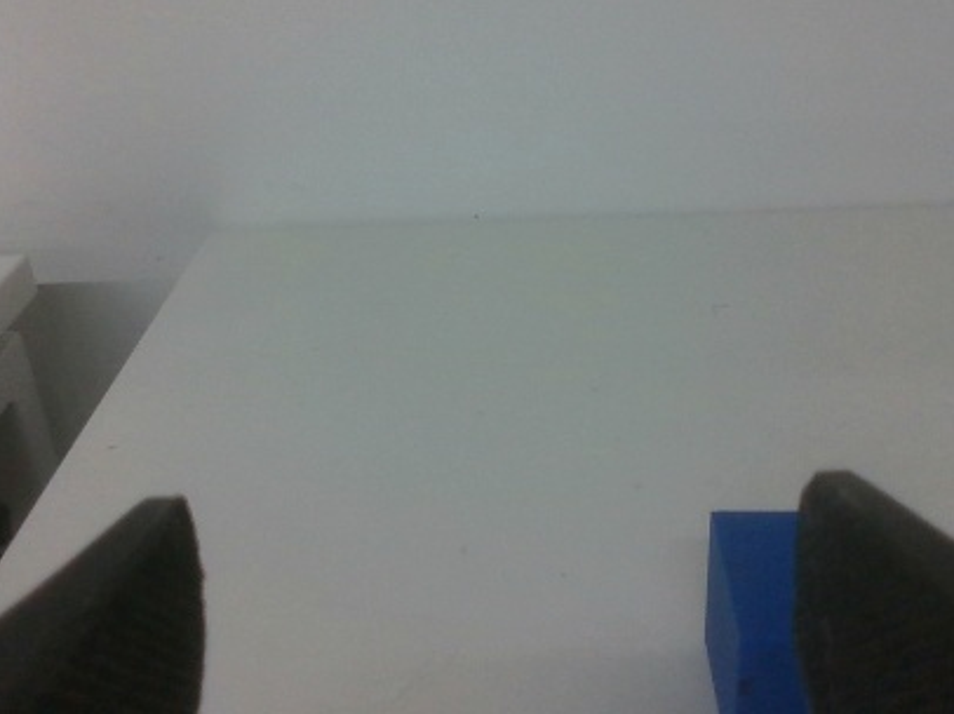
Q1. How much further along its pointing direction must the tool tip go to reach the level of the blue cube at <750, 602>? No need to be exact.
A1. approximately 12 cm

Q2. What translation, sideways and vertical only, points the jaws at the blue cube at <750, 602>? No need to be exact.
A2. 7 cm to the right and 10 cm down

